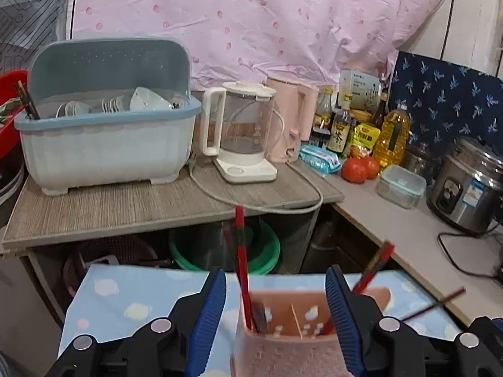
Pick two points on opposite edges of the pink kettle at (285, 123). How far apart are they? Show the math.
True span ~ 23.4 cm
Opposite edges: (278, 162), (293, 82)
Span in pixels = sqrt((293 - 278)**2 + (162 - 82)**2) = 81 px
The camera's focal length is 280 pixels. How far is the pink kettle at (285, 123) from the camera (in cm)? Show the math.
Depth = focal length * true span / span in pixels = 280 * 23.4 / 81 = 80.9 cm
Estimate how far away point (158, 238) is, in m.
0.76
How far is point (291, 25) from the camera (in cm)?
77.6
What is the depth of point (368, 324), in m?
0.08
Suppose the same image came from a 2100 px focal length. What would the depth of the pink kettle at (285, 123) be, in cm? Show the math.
Depth = focal length * true span / span in pixels = 2100 * 23.4 / 81 = 606.7 cm
